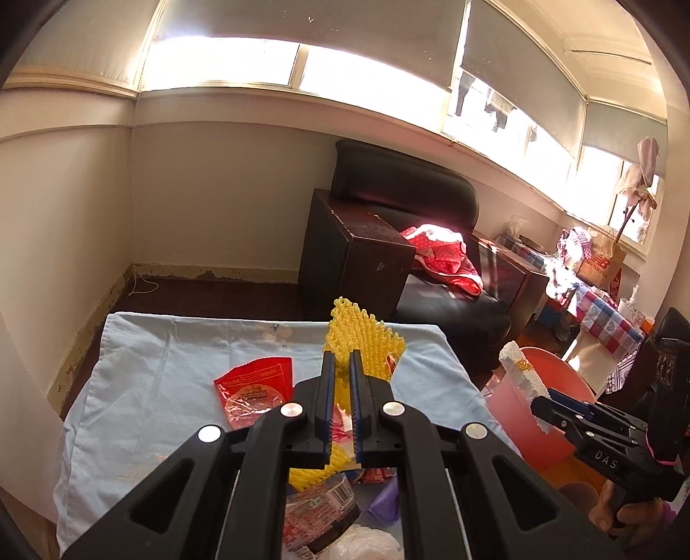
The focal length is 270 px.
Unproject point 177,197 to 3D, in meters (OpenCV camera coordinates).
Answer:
(-0.783, -0.453, 1.030)

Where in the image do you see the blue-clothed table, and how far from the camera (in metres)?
(164, 358), 0.269 metres

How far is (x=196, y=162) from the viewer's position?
3.181 ft

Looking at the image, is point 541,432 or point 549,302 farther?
point 549,302

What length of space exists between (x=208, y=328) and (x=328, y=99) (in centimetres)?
109.2

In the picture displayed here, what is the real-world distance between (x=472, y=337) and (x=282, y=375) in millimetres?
799

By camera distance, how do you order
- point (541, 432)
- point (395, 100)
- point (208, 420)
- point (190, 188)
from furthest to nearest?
point (395, 100), point (190, 188), point (541, 432), point (208, 420)

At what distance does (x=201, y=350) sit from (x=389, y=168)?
108.4cm

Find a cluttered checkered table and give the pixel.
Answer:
(604, 315)

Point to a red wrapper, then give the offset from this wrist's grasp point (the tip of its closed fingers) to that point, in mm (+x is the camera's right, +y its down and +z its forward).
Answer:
[255,388], offset (-94, 68, 132)

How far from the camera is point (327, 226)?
0.851 metres

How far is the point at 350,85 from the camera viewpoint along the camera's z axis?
1019 millimetres

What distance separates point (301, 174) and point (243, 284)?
0.643 metres

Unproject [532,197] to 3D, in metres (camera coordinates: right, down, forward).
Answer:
(1.441, -0.728, 1.550)

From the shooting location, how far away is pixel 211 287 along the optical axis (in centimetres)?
125.7

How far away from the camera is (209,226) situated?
1.169m

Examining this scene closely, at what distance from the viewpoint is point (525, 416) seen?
0.274 m

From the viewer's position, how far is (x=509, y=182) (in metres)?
1.433

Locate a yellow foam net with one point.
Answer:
[365,340]

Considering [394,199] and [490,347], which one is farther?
[394,199]

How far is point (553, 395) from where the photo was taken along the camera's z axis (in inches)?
6.99
